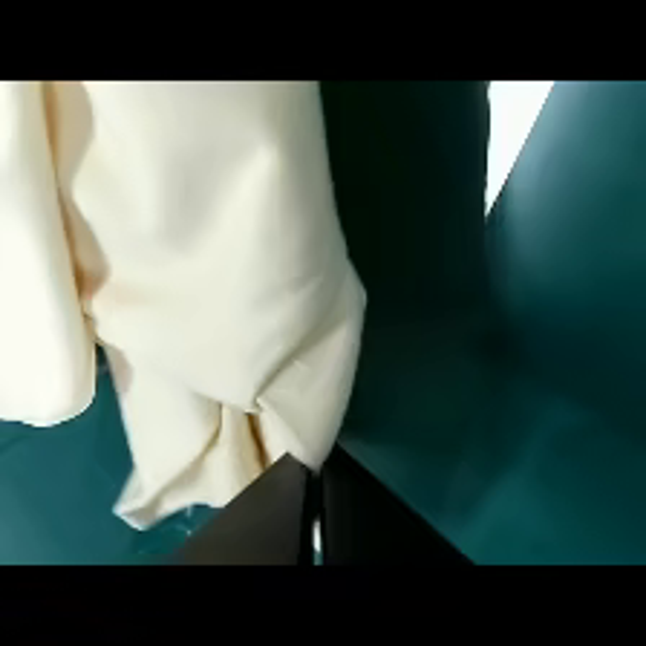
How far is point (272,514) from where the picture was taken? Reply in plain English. The camera is separated from point (272,514) by 120 millimetres.
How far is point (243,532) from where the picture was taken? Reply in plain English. The camera is separated from point (243,532) by 114 millimetres.
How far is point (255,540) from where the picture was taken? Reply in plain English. The camera is separated from point (255,540) by 110 millimetres.
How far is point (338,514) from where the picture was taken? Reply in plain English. The camera is separated from point (338,514) by 123 millimetres.
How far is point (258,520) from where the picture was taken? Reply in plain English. The camera is separated from point (258,520) by 118 millimetres.
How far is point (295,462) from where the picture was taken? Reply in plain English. The camera is separated from point (295,462) by 148 millimetres.
